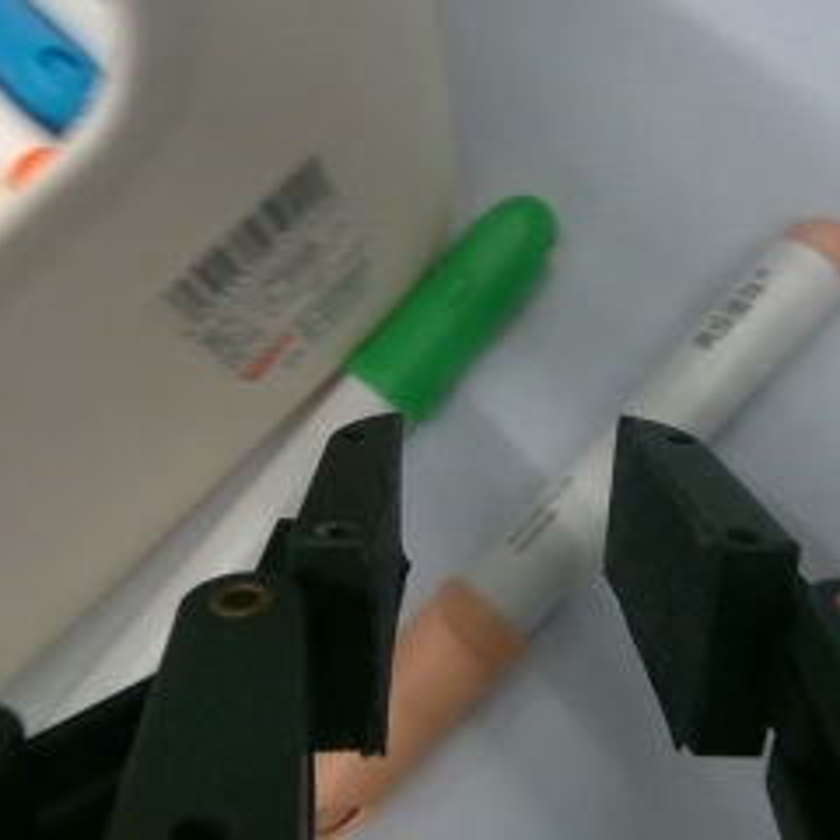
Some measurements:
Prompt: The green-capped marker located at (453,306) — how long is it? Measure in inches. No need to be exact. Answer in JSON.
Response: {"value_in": 2}

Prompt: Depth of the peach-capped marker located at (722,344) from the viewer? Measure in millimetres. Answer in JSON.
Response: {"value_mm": 127}

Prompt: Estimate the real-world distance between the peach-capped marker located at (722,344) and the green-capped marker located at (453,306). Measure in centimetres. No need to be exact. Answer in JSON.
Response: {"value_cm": 5}

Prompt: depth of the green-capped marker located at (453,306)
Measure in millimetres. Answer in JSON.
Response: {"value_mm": 135}

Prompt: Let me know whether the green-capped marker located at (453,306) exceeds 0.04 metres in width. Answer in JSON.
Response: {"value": false}

